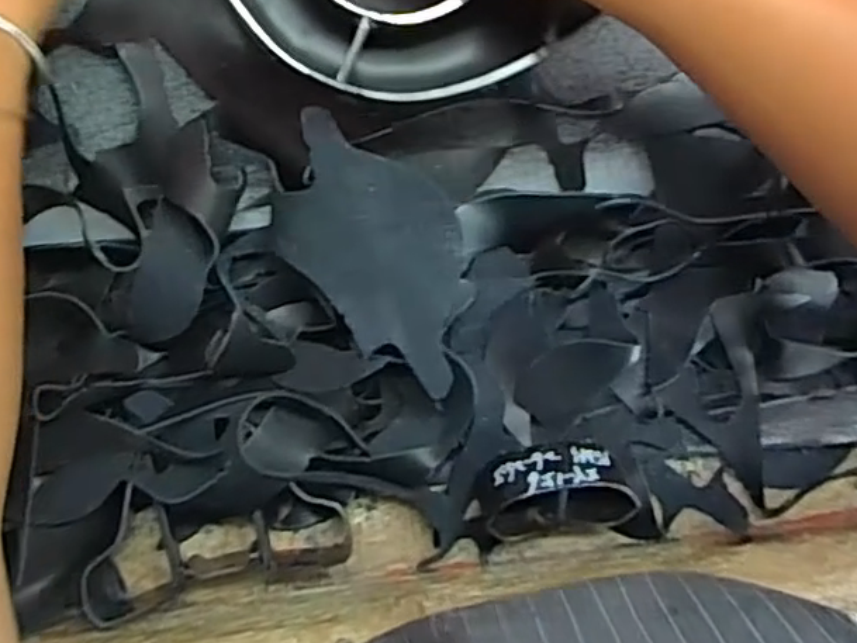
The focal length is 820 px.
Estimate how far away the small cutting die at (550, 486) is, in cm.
43.5
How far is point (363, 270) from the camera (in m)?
0.401
